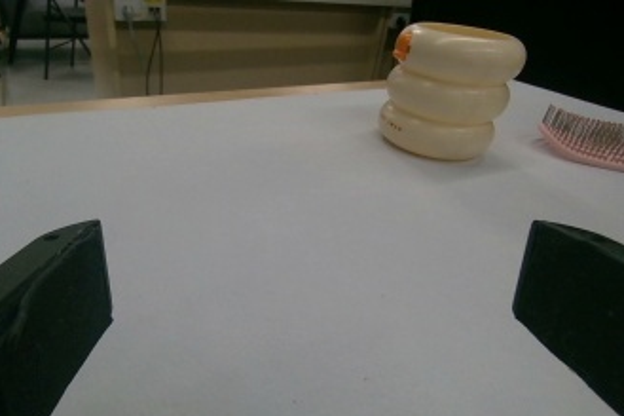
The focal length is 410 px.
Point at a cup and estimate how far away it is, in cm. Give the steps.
Position in the image: (452, 90)
Edge pixels: (389, 78), (506, 104)
Size in pixels = sqrt((506 - 389)^2 + (104 - 78)^2) = 120 px
Physical size: about 9.8 cm
Distance from the camera = focal length * physical size / size in pixels = 410 * 9.8 / 120 = 33.5 cm
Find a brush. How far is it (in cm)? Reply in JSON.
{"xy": [615, 143], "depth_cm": 39.4}
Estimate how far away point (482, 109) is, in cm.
33.4
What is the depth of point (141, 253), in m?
0.220
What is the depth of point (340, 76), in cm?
191.4
